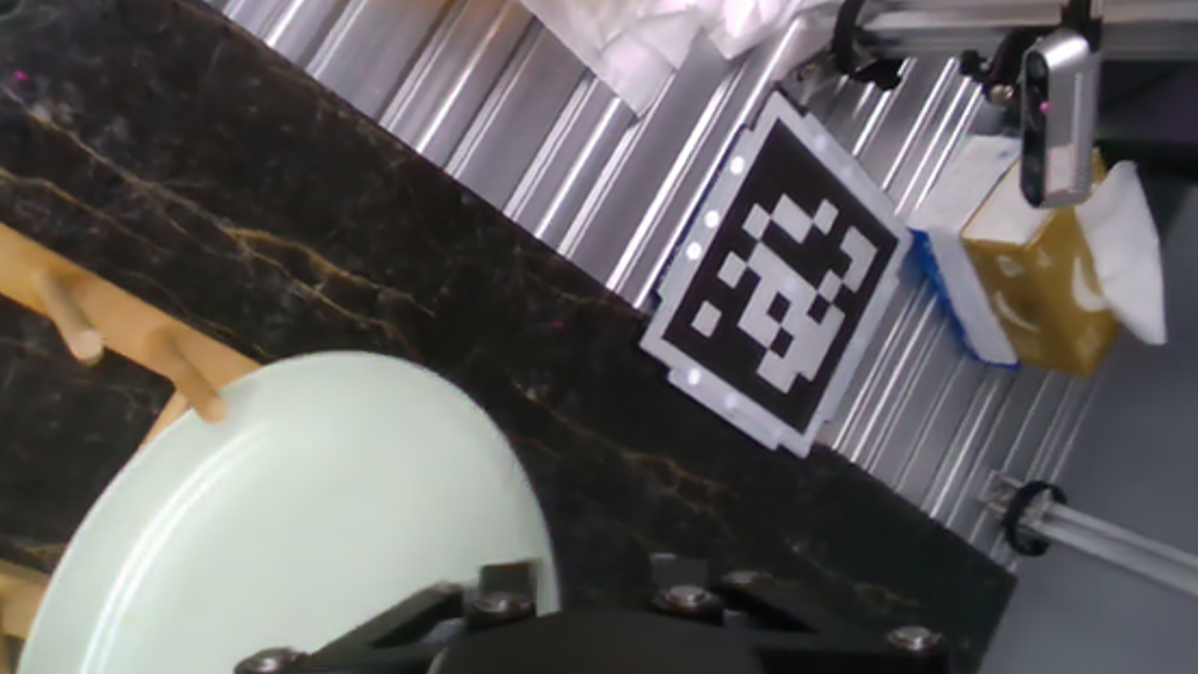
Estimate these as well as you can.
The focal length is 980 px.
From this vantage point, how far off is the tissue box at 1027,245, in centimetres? Looks like 61.2 centimetres.
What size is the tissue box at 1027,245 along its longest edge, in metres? I'd say 0.149 metres.
